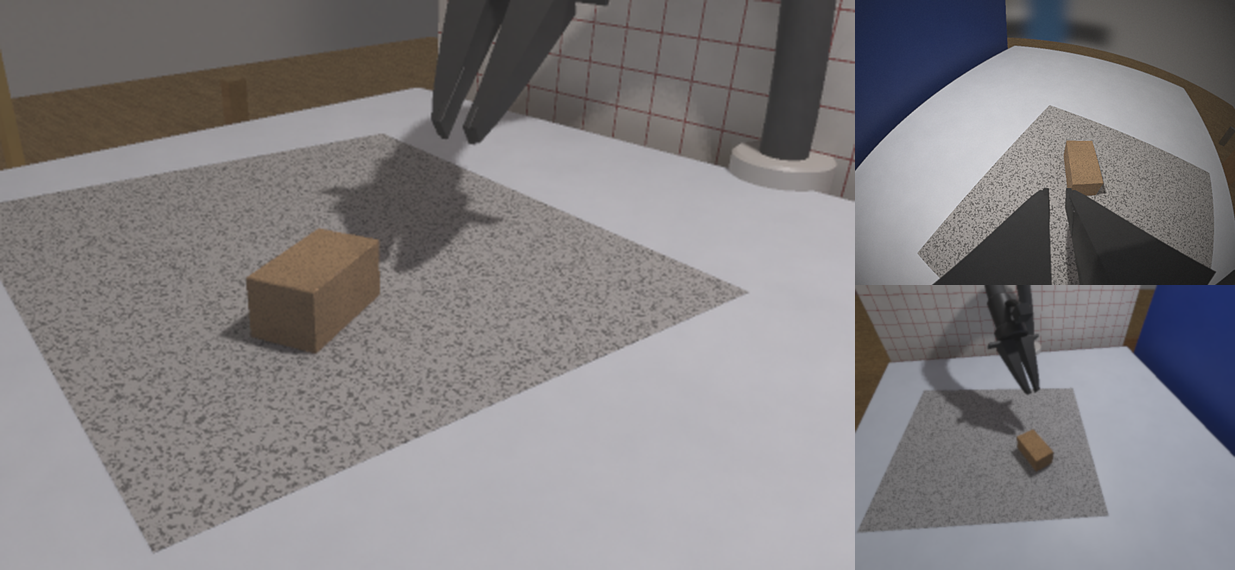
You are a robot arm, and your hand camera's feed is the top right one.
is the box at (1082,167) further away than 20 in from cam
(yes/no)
no
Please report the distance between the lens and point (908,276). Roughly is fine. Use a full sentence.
Point (908,276) has a depth from the camera of 5 in.
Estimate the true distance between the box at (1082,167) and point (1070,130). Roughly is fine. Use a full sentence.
The Euclidean distance from the box at (1082,167) to point (1070,130) measures 5 in.
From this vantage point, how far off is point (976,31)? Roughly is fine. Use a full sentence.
Relative to the camera, point (976,31) sits at a depth of 21 in.
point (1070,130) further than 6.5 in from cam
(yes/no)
yes
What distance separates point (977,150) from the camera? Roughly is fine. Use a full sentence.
From where the picture was taken, point (977,150) is about 12 in away.
